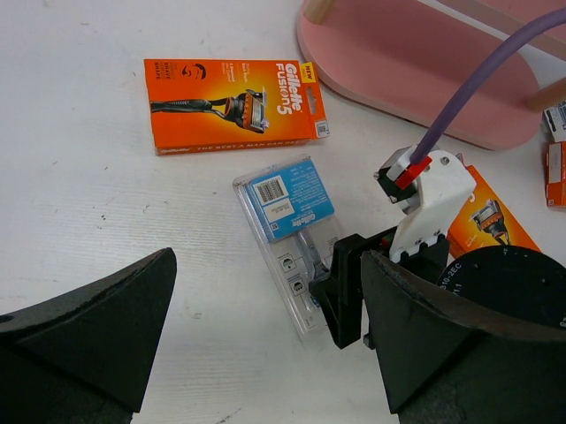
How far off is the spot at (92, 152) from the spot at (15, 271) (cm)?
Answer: 13.1
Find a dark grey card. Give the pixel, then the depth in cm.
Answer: no dark grey card visible
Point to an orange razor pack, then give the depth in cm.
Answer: (232, 103), 37.7 cm
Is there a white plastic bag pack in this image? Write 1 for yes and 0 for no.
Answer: 0
